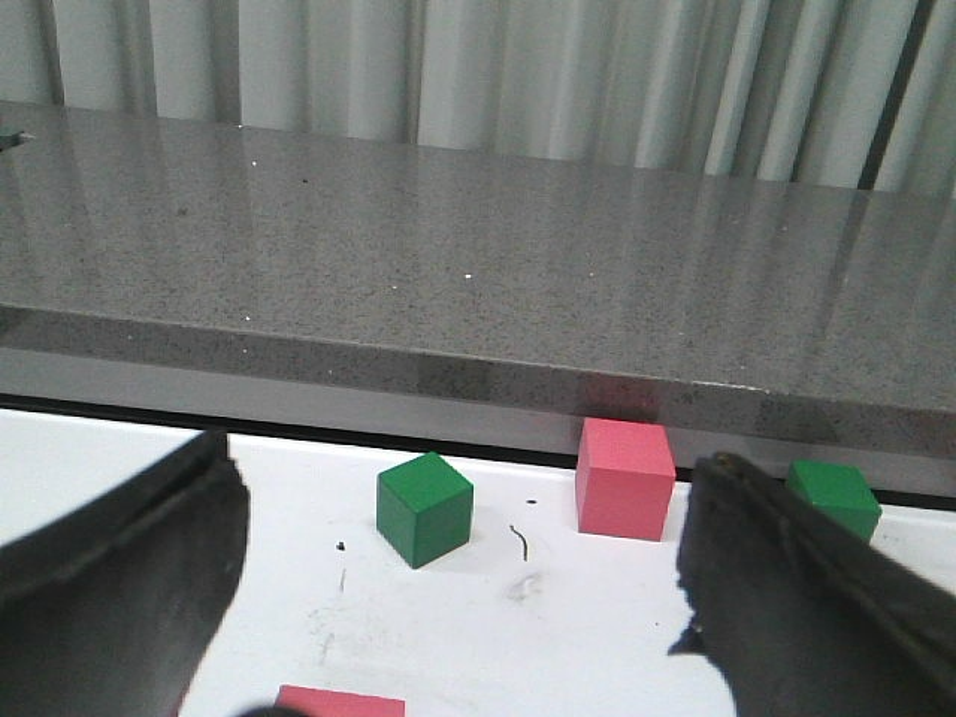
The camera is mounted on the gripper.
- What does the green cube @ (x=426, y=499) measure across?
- 7.2 centimetres
